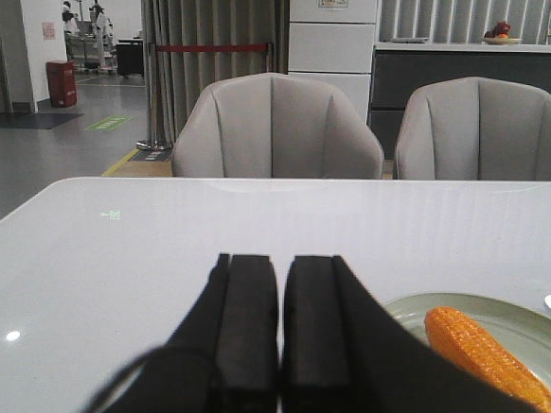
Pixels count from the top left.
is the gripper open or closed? closed, or very nearly
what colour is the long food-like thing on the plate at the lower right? it's orange.
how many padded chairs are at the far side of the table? there are two padded chairs.
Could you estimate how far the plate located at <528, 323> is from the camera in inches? About 16.7 inches.
